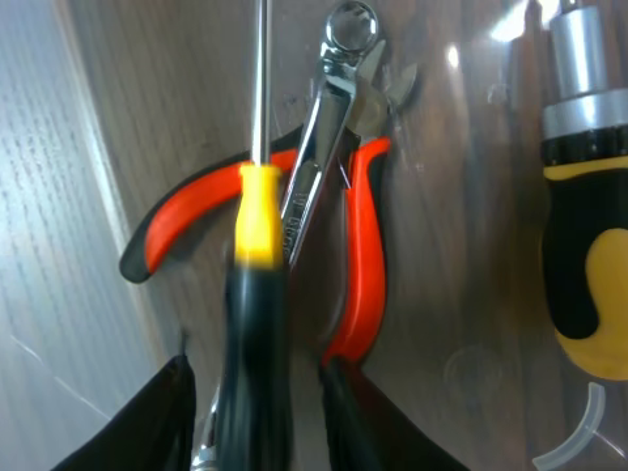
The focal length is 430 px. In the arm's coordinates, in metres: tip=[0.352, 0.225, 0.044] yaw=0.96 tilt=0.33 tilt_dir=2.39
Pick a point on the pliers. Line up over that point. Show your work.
Pliers: at (363, 262)
Going straight down, the gripper lands at: (257, 389)
Offset right in the picture ≈ 0.037 m
Offset up in the picture ≈ 0.021 m
Picture right, in the arm's axes = (cos(yaw), sin(yaw)) = (cos(0.96), sin(0.96)) = (0.574, 0.819)
Picture up, in the arm's axes = (-sin(yaw), cos(yaw)) = (-0.819, 0.574)
Move = offset right * picture right + offset up * picture up = 0.037 * (0.574, 0.819) + 0.021 * (-0.819, 0.574) = (0.004, 0.042) m
Goal = tip + move = (0.352, 0.225) + (0.004, 0.042) = (0.356, 0.267) m
Length of the move = sqrt(0.004^2 + 0.042^2) = 0.042 m
Lined up to begin with (within 0.02 m)? 0.042 >= 0.02, so no
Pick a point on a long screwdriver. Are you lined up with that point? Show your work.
Long screwdriver: at (261, 234)
Going straight down, the gripper lands at: (257, 389)
Offset right in the picture ≈ 0.001 m
Offset up in the picture ≈ 0.034 m
Picture right, in the arm's axes = (cos(yaw), sin(yaw)) = (cos(0.96), sin(0.96)) = (0.574, 0.819)
Picture up, in the arm's axes = (-sin(yaw), cos(yaw)) = (-0.819, 0.574)
Move = offset right * picture right + offset up * picture up = 0.001 * (0.574, 0.819) + 0.034 * (-0.819, 0.574) = (-0.027, 0.020) m
Goal = tip + move = (0.352, 0.225) + (-0.027, 0.020) = (0.325, 0.245) m
Length of the move = sqrt((-0.027)^2 + 0.020^2) = 0.034 m
Lined up (within 0.02 m)? 0.034 >= 0.02, so no
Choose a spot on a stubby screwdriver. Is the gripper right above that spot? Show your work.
Stubby screwdriver: at (610, 236)
Going straight down, the gripper lands at: (257, 389)
Offset right in the picture ≈ 0.100 m
Offset up in the picture ≈ 0.032 m
Picture right, in the arm's axes = (cos(yaw), sin(yaw)) = (cos(0.96), sin(0.96)) = (0.574, 0.819)
Picture up, in the arm's axes = (-sin(yaw), cos(yaw)) = (-0.819, 0.574)
Move = offset right * picture right + offset up * picture up = 0.100 * (0.574, 0.819) + 0.032 * (-0.819, 0.574) = (0.031, 0.100) m
Goal = tip + move = (0.352, 0.225) + (0.031, 0.100) = (0.383, 0.325) m
Length of the move = sqrt(0.031^2 + 0.100^2) = 0.105 m
Lined up (within 0.02 m)? 0.105 >= 0.02, so no
